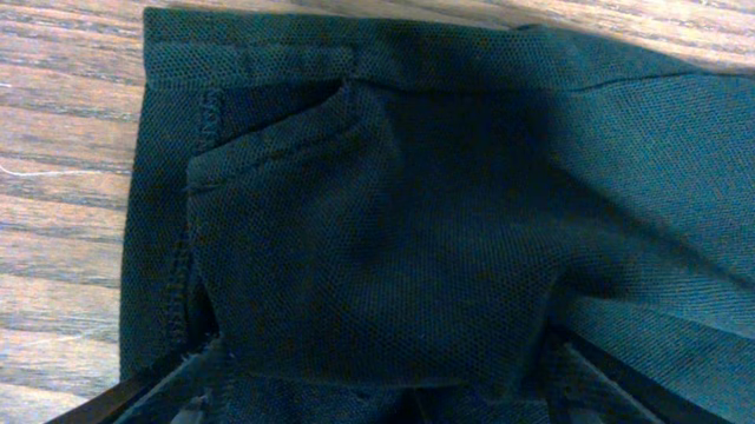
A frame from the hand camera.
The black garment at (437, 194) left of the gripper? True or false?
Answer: False
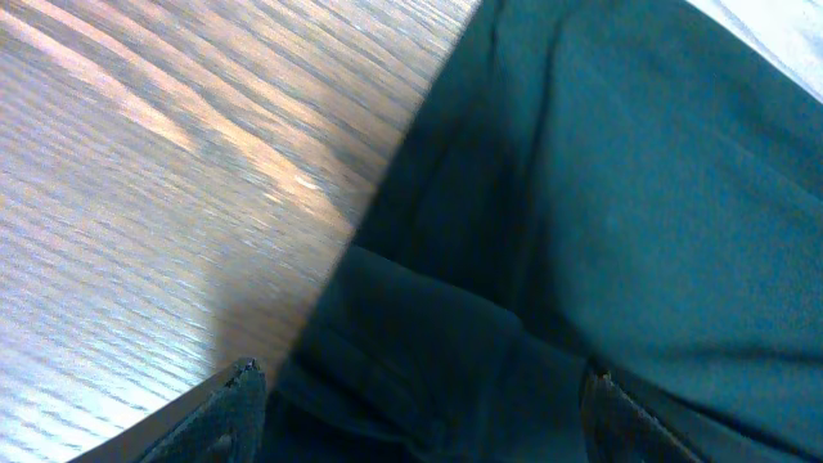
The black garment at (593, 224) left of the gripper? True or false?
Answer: False
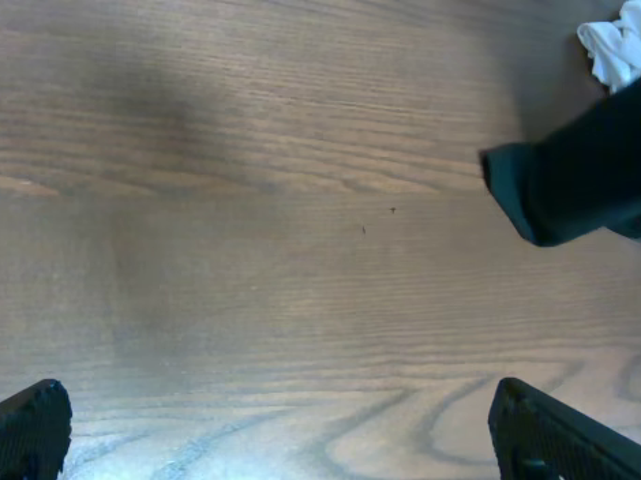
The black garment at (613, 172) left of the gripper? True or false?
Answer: False
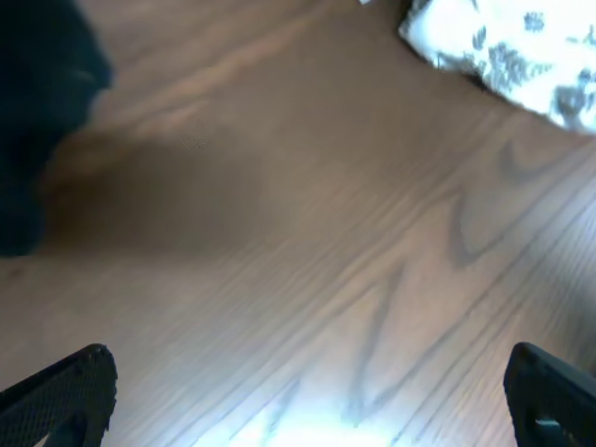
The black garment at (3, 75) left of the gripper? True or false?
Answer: True
